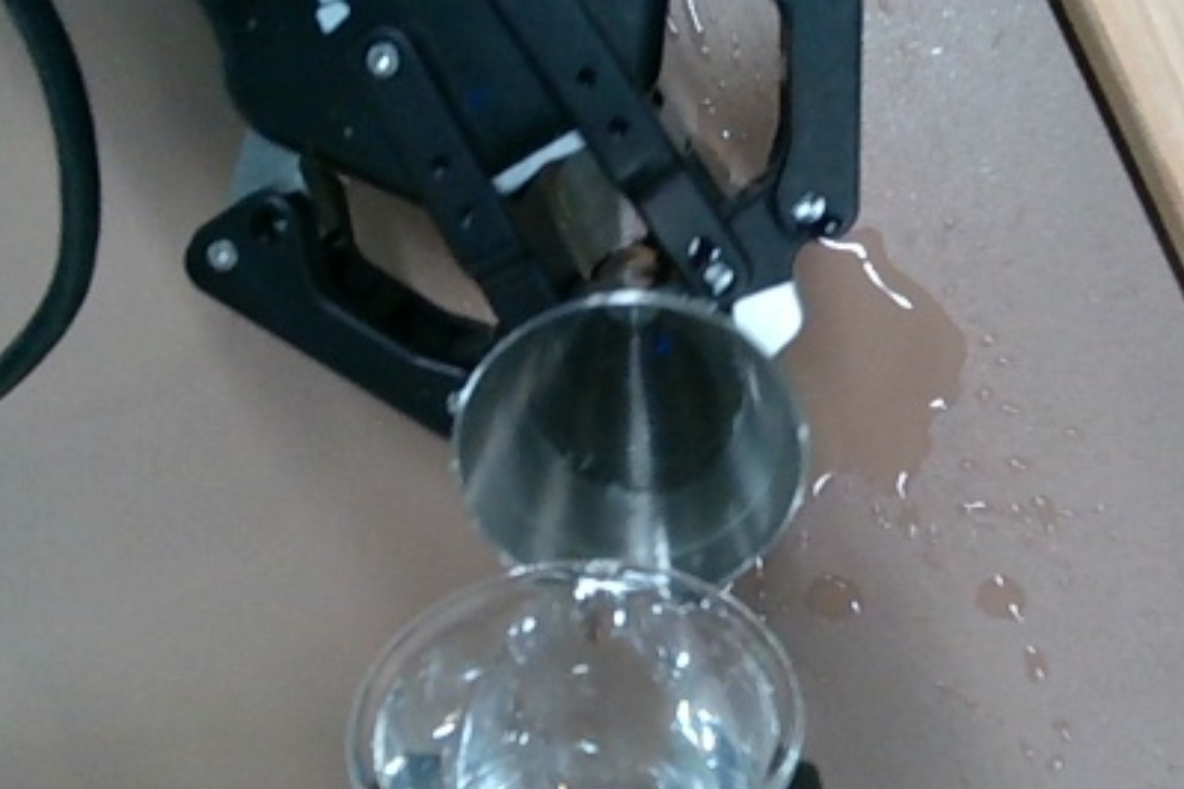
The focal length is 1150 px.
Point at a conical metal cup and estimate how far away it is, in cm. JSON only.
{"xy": [630, 467], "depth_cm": 18.1}
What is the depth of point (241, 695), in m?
0.299
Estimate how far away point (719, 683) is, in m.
0.165
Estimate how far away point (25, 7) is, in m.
0.259
